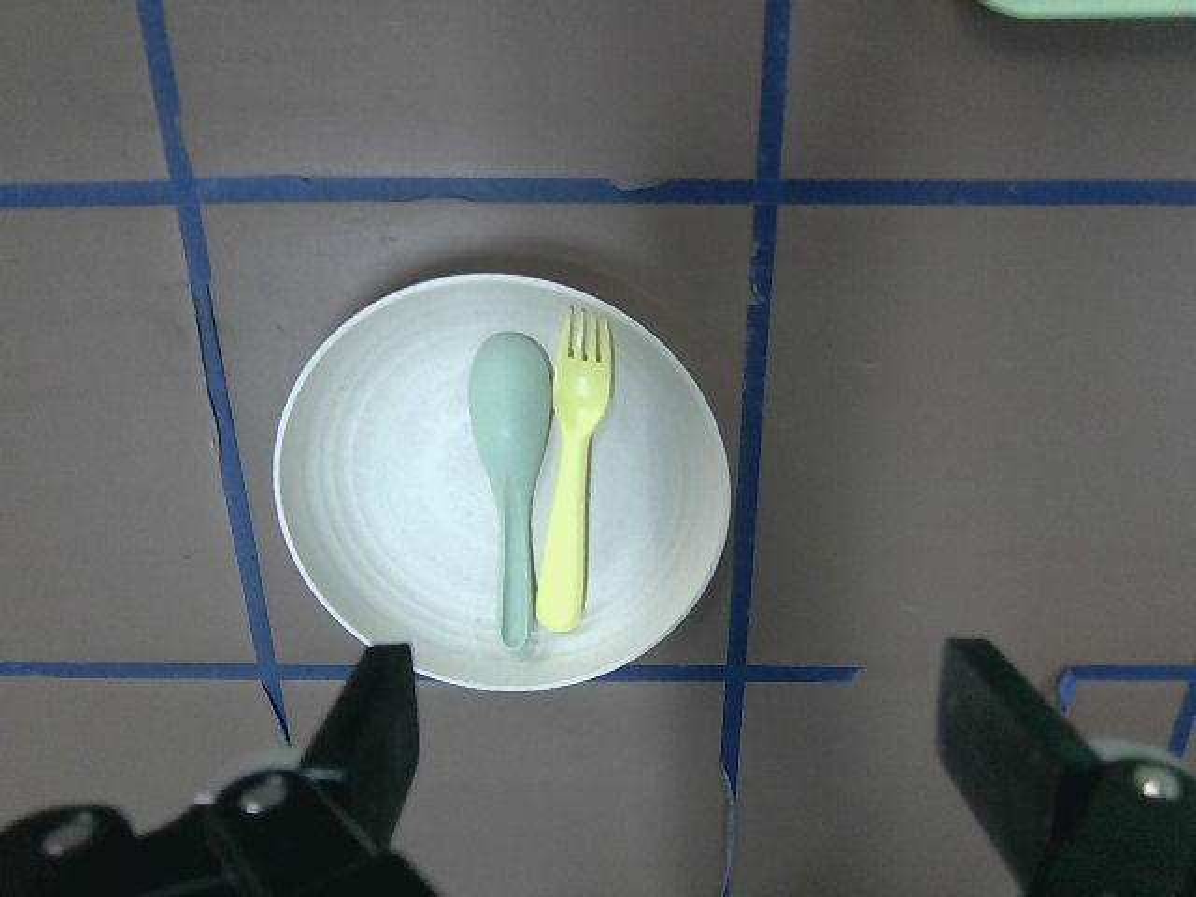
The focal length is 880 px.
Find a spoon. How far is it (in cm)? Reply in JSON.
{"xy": [509, 374], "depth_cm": 37.6}
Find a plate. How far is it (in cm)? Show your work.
Pixel: (387, 518)
Opposite edges: (273, 483), (729, 483)
Size in the image = 729 - 273 = 456 px
Actual size ≈ 19.8 cm
Depth = focal length · actual size / size in the image = 880 · 19.8 / 456 = 38.2 cm
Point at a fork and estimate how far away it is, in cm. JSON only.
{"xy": [587, 354], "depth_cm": 37.1}
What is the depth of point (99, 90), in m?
0.34
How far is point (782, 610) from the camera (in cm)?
43.4
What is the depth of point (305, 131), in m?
0.35
